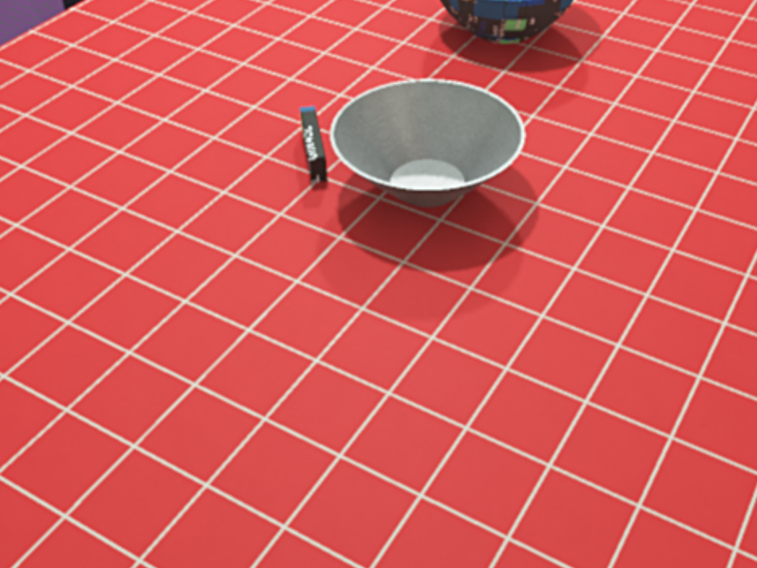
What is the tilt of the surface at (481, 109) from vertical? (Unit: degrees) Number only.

39

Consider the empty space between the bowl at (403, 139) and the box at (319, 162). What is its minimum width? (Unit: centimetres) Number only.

1.7

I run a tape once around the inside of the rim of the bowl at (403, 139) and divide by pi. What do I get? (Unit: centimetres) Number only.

10.4

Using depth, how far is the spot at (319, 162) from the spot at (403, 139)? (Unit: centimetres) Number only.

5.3

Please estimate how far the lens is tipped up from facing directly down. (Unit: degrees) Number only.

47

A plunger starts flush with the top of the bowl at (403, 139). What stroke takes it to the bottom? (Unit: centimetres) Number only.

3.5

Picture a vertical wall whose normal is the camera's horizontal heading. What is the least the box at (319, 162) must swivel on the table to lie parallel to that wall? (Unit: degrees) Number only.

81

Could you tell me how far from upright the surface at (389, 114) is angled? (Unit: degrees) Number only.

41

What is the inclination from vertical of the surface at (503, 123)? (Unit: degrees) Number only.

39

